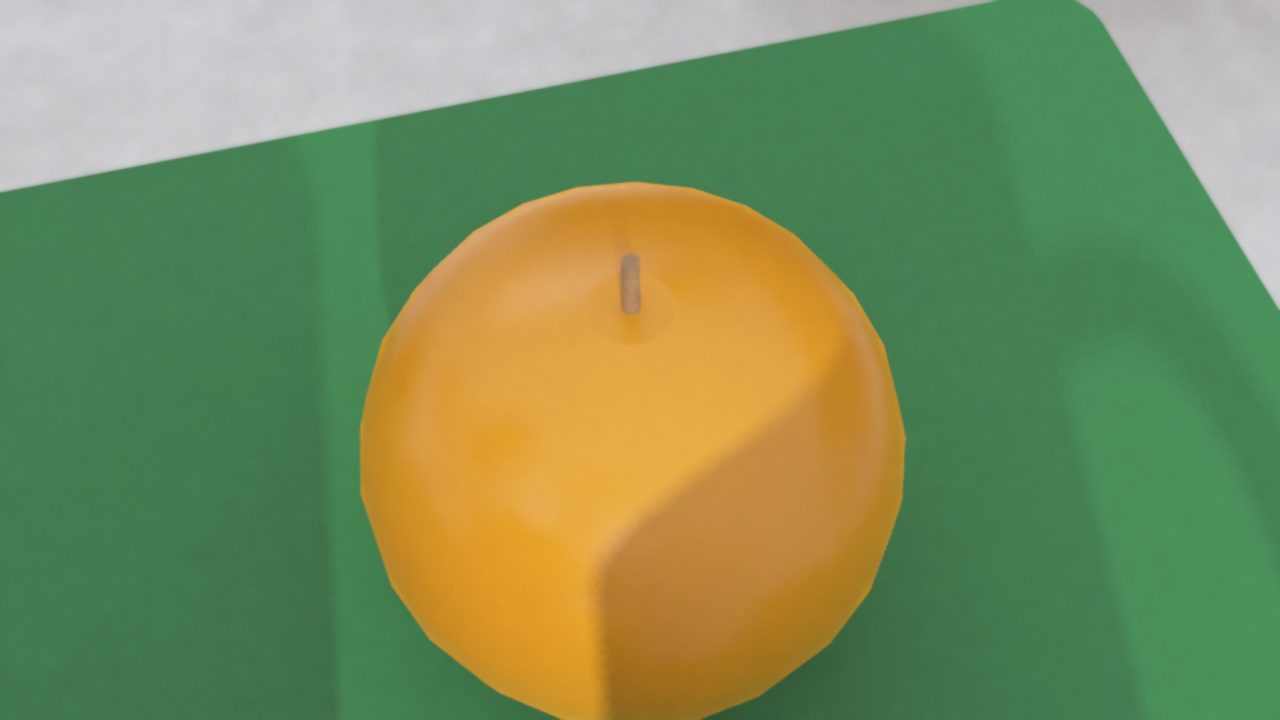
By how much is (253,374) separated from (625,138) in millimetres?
93

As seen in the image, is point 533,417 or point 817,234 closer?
point 533,417

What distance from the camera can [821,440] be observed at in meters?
0.20

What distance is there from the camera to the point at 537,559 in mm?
191

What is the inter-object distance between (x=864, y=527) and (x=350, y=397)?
115 millimetres

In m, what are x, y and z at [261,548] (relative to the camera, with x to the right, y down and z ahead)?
(-0.067, 0.034, 0.262)

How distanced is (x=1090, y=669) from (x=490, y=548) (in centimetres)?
11.5

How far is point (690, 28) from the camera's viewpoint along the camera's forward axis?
5.200 ft

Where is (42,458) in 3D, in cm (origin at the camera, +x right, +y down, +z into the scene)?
(-11.0, 1.8, 27.2)

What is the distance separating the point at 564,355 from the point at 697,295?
0.066 ft

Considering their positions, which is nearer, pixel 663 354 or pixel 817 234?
pixel 663 354

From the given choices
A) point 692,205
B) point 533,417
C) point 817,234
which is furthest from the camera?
point 817,234

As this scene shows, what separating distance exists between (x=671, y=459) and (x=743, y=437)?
1.0cm

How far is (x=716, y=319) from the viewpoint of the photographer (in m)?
0.20

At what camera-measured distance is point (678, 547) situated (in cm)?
18.9

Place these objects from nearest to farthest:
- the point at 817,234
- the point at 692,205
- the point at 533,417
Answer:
the point at 533,417, the point at 692,205, the point at 817,234

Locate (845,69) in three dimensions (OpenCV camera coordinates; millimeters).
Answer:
(46, -64, 326)

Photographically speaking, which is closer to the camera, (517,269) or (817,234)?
(517,269)

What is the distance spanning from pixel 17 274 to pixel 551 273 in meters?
0.15

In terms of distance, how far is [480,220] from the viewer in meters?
0.30

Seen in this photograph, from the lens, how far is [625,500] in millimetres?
188

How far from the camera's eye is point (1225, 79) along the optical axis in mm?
1543

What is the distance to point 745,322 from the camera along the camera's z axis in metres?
0.20
